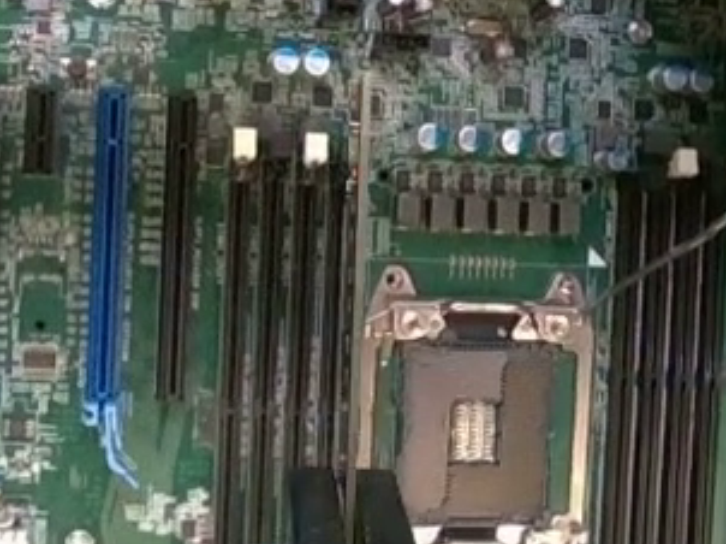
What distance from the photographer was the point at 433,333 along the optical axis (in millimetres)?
300

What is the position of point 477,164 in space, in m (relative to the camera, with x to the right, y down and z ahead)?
(0.035, -0.034, 0.301)

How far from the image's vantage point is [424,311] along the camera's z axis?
298 millimetres

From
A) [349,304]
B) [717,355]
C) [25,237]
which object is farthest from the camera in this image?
[717,355]

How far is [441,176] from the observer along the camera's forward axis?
0.298 m

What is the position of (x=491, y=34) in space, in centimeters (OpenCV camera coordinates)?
(4.0, -7.4, 29.7)

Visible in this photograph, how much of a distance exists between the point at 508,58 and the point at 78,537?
0.196m

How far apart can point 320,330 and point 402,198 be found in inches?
1.86

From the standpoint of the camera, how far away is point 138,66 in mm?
275

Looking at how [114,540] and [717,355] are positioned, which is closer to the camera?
[114,540]

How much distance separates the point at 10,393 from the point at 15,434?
0.012 metres

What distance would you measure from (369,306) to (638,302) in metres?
0.088

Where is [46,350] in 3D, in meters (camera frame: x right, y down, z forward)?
(-0.094, 0.023, 0.276)

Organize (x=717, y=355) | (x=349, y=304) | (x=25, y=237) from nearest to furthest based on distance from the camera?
(x=25, y=237), (x=349, y=304), (x=717, y=355)

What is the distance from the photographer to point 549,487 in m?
0.313

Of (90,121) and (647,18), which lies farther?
(647,18)

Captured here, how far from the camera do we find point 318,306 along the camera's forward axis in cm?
29.1

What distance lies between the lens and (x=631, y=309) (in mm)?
315

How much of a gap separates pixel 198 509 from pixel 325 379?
0.182ft

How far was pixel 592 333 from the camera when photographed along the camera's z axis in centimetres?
31.3

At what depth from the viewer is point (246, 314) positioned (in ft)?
0.943

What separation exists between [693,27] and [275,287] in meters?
0.160
